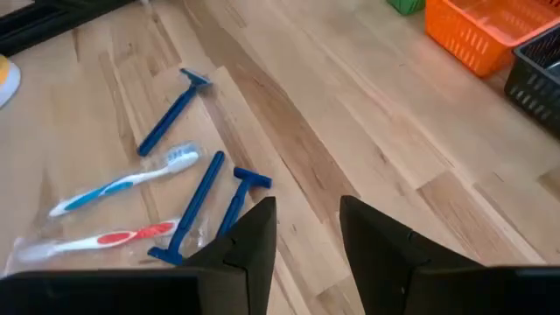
Robot, is the toothbrush @ (184, 154) under 10 cm from your finger tips?
no
how much do we translate the arm in the plane at right angles to the fingers to target the orange bin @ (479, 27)
Roughly is fine. Answer in a sentence.
Lining the jaws up with the orange bin requires a translation of 17 cm right and 8 cm up.
How far ahead of your fingertips is the orange bin, counting only the way the gripper faces? Roughly is fine. Answer in a sentence.
Moving straight along its axis, the tool tip reaches the level of the orange bin after 19 cm.
